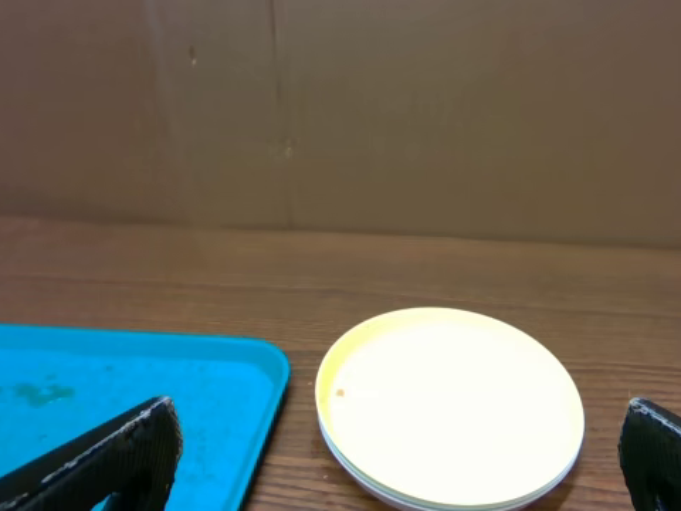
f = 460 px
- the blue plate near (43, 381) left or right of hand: left
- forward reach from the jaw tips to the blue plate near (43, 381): 21 centimetres
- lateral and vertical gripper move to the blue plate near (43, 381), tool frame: 28 centimetres left / 17 centimetres down
